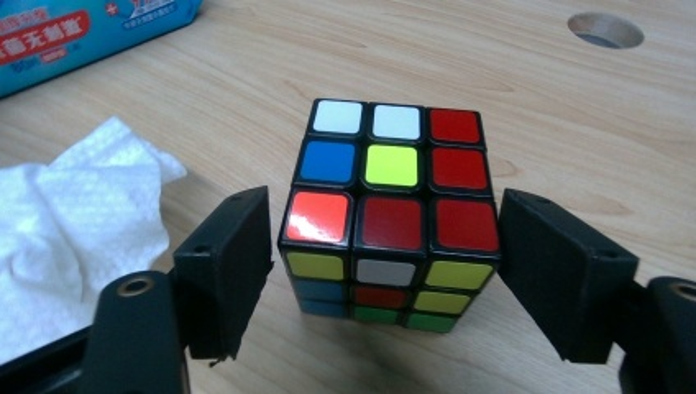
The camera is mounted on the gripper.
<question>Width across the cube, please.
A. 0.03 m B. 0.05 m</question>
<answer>B</answer>
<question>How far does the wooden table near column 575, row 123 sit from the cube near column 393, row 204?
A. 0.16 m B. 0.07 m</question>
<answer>A</answer>
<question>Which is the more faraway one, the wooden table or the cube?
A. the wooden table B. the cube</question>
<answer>A</answer>
